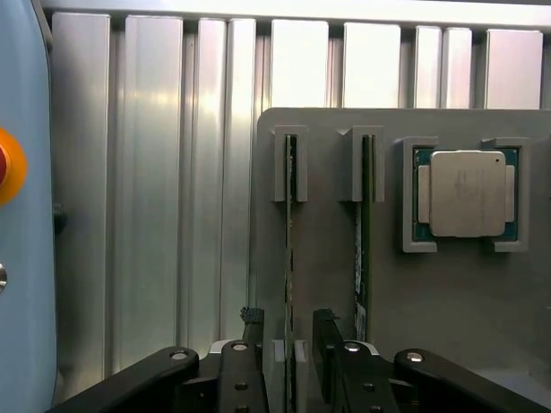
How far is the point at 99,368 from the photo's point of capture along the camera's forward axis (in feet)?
0.638

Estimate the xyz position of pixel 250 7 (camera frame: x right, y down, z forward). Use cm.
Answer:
(-1.4, -10.9, 19.2)

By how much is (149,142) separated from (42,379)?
126 millimetres

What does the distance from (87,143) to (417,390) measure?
0.191 m

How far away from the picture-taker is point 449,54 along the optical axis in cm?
19.5

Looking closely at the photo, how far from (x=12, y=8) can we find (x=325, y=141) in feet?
0.507

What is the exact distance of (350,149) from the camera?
0.551 ft

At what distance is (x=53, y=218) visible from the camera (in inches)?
6.60

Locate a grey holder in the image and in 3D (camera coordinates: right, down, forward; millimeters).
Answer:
(437, 296), at (87, 48, 189)

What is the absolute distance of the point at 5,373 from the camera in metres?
0.159

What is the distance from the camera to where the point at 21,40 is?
0.154 metres

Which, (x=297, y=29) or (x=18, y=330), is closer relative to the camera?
(x=18, y=330)

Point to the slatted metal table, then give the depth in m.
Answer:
[150,170], 0.194 m

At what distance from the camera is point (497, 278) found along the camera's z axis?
0.621 feet

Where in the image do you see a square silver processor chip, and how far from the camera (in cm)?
(465, 194), 17.4 cm

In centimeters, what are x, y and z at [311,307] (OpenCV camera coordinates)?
(1.9, 5.4, 18.7)

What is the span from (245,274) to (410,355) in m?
0.109

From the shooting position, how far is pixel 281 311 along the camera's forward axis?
18.9 centimetres

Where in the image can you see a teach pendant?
(12,215)
